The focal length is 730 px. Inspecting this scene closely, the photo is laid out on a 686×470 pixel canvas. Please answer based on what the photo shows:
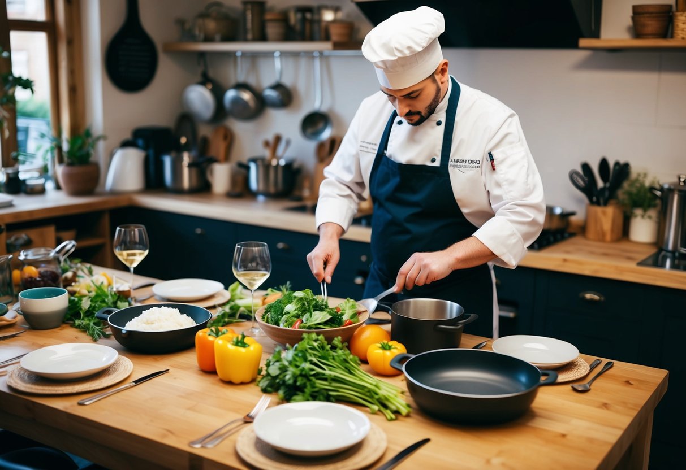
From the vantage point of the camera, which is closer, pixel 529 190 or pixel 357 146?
pixel 529 190

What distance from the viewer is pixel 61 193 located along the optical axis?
400 cm

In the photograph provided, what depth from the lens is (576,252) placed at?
283 centimetres

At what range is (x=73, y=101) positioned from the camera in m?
4.15

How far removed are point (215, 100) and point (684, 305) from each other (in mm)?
2857

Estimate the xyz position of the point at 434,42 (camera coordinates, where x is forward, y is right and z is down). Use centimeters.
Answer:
(201, 25, -53)

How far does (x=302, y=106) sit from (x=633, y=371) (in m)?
2.83

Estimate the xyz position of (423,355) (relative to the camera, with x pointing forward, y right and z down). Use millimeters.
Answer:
(1471, 164, 245)

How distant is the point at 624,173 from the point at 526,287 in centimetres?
71

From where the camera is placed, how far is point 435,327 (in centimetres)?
159

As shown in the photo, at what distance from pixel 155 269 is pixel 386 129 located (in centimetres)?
218

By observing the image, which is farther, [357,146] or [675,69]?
[675,69]

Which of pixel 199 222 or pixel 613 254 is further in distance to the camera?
pixel 199 222

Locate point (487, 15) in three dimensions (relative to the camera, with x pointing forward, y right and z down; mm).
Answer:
(3113, 619, -943)

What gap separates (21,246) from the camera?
3182 millimetres

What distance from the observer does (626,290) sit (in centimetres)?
266

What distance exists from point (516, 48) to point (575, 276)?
3.74 feet

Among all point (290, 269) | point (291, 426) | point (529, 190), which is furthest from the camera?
point (290, 269)

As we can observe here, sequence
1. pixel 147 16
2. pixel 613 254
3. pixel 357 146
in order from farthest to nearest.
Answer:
pixel 147 16 > pixel 613 254 > pixel 357 146

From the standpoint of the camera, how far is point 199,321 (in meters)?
1.81

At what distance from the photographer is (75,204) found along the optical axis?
3.68 meters

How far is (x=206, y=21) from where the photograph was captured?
13.6 feet

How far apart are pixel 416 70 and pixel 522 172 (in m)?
0.41
